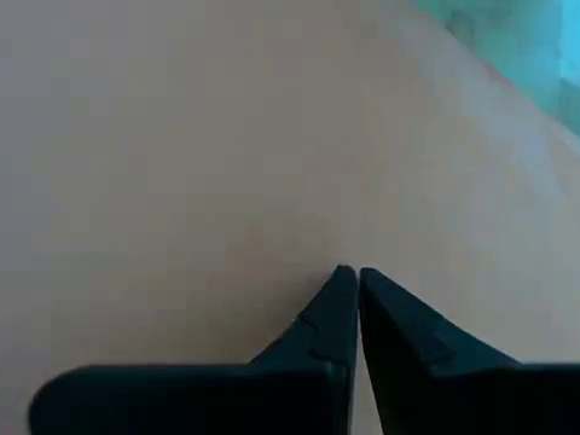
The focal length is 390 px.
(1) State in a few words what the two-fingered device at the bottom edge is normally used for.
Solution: Gripping and picking up objects
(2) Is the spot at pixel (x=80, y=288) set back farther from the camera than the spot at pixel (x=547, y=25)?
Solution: no
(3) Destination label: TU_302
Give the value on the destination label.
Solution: TU_302
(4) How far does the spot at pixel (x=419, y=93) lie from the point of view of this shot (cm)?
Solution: 12.6 cm
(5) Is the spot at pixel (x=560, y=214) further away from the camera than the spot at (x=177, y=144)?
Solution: yes
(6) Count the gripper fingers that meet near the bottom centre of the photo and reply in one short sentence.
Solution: There are two gripper fingers.
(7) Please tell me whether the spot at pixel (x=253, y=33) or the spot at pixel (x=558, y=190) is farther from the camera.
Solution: the spot at pixel (x=558, y=190)
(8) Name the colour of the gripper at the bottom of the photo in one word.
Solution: Black
